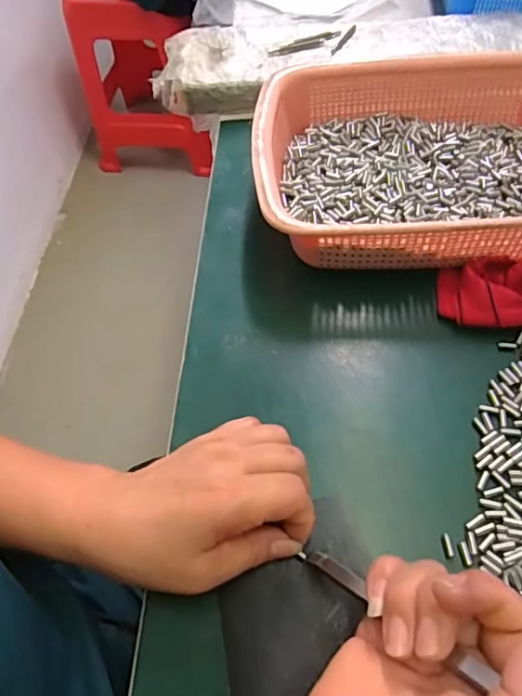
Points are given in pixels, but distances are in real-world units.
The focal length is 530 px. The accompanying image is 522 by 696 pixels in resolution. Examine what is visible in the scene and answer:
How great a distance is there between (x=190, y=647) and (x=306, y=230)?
27.0cm

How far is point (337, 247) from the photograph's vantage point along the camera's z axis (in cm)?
40.0

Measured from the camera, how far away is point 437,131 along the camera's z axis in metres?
0.48

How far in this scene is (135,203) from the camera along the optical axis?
63.24 inches

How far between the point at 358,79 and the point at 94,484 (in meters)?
0.41

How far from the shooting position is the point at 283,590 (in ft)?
1.04

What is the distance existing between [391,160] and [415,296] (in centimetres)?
14.2

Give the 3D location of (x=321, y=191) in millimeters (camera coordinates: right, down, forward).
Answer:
(52, -132, 437)

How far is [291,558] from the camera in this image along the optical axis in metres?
0.32

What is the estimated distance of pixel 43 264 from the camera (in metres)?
1.50

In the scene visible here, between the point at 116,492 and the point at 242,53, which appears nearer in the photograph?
the point at 116,492

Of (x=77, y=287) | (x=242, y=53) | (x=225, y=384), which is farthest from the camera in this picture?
(x=77, y=287)

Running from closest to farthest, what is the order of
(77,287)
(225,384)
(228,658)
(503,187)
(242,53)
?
(228,658)
(225,384)
(503,187)
(242,53)
(77,287)

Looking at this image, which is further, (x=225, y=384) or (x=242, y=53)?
(x=242, y=53)

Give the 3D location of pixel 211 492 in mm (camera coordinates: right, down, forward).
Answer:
(-26, 76, 286)

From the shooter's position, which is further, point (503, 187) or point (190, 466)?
point (503, 187)

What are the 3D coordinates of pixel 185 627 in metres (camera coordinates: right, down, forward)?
(-0.043, 0.160, 0.314)

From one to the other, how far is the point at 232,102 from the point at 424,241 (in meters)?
0.29

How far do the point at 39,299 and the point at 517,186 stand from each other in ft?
4.36

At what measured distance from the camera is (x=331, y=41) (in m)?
0.56

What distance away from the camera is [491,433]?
350 mm

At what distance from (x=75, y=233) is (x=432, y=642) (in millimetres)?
1538

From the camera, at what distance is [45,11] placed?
4.254ft
